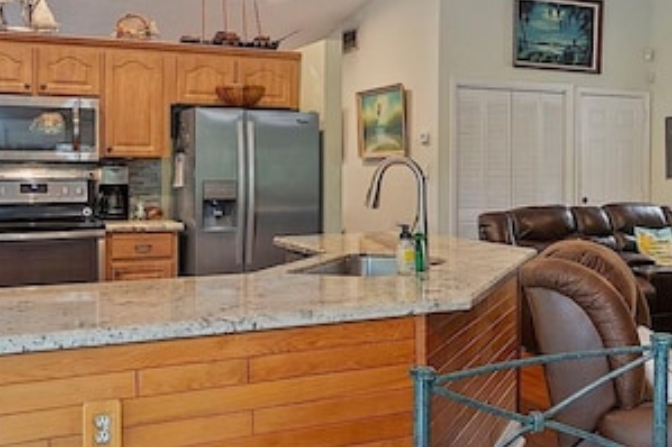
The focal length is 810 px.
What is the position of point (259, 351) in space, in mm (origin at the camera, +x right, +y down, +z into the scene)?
(-193, 327, 2134)

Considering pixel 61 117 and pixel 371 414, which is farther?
pixel 61 117

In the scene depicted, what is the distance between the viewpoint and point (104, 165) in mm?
5943

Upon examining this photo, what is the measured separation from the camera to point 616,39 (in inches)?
288

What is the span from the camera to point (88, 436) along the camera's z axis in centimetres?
197

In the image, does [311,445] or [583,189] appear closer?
[311,445]

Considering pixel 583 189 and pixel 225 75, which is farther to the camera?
pixel 583 189

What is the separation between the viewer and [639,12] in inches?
291

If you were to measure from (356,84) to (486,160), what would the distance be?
178 cm

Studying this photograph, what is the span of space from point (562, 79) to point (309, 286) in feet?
17.4

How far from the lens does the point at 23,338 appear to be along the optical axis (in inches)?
74.2

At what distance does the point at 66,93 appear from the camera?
18.3 feet

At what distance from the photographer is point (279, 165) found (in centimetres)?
593

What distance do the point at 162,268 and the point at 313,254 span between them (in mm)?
2034

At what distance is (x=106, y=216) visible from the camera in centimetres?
592

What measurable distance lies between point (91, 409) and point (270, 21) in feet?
20.7

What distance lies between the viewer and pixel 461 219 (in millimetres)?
6725

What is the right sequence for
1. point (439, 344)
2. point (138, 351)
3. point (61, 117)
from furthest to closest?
point (61, 117)
point (439, 344)
point (138, 351)

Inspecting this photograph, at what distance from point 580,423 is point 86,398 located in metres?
1.40

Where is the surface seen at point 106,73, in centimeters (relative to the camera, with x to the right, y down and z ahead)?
(-158, -105, 568)

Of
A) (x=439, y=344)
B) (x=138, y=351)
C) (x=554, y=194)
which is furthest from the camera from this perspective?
(x=554, y=194)

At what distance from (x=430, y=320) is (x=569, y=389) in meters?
0.48

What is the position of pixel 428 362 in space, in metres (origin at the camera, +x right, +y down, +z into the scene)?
(0.27, 0.41, 2.39)
